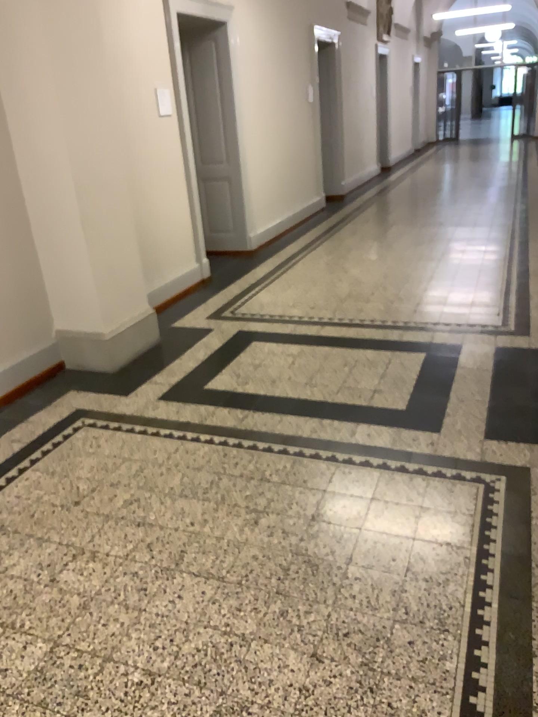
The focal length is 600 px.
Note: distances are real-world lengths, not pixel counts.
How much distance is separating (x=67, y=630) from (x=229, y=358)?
2.29 m

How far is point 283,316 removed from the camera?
475cm

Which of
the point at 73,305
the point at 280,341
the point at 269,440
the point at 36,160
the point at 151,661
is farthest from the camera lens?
the point at 280,341

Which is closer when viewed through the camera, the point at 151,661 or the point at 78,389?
the point at 151,661

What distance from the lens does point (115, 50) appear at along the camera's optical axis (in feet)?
12.8

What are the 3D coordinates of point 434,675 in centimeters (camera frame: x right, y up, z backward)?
(47, -91, -172)

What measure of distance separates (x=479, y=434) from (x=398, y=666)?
4.70 feet

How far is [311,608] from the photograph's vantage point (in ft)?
6.52

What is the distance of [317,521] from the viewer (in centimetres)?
241

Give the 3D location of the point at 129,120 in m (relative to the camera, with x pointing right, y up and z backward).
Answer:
(-0.98, 1.64, -4.19)

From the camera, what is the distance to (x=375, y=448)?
2879mm

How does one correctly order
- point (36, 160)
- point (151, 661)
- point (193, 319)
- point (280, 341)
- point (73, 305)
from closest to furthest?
point (151, 661) < point (36, 160) < point (73, 305) < point (280, 341) < point (193, 319)

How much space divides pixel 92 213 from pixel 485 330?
108 inches

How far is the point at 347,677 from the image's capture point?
1734mm

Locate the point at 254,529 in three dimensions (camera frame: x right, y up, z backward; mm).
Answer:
(-60, -684, -2385)

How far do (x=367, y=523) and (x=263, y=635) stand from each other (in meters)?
0.66

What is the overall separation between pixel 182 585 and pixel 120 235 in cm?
254

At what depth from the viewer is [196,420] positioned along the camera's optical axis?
327cm

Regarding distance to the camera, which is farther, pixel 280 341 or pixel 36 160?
pixel 280 341

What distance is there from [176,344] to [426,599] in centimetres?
280

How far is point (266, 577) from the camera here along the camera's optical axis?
2.13m

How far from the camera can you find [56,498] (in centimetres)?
267
